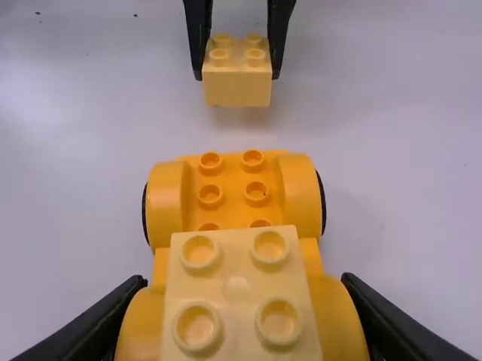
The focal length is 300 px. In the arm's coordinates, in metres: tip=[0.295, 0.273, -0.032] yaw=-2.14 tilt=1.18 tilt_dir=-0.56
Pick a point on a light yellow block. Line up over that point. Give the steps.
Light yellow block: at (237, 289)
Spot straight below the gripper: (244, 292)
Offset right in the picture ≈ 0.000 m
Offset up in the picture ≈ -0.011 m
Picture right, in the arm's axes = (cos(yaw), sin(yaw)) = (cos(-2.14), sin(-2.14)) = (-0.539, -0.842)
Picture up, in the arm's axes = (-sin(yaw), cos(yaw)) = (0.842, -0.539)
Move = offset right * picture right + offset up * picture up = 0.000 * (-0.539, -0.842) + (-0.011) * (0.842, -0.539) = (-0.009, 0.006) m
Goal = tip + move = (0.295, 0.273) + (-0.009, 0.006) = (0.286, 0.279) m
Length of the move = sqrt((-0.009)^2 + 0.006^2) = 0.011 m
Lined up to begin with (within 0.02 m)? 0.011 < 0.02, so yes
